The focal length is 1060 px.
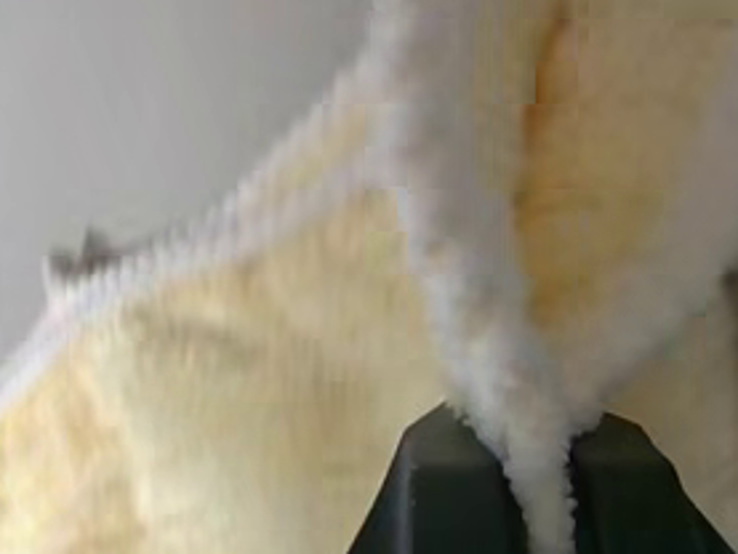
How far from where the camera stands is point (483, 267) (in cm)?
8.7

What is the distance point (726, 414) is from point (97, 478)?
0.166 metres

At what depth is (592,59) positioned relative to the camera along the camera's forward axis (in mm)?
110

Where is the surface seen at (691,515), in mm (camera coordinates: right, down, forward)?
(22, 17, 71)

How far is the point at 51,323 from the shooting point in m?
0.261

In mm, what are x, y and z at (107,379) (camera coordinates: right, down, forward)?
(-49, 19, 198)

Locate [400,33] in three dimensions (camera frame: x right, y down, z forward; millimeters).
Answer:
(3, -23, 102)

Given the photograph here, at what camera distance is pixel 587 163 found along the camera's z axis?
0.345 ft

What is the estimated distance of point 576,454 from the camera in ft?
0.248

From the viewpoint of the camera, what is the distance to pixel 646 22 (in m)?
0.109

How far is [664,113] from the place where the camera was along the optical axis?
106 mm

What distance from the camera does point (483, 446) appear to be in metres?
0.077

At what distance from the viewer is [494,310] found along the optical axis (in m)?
0.084
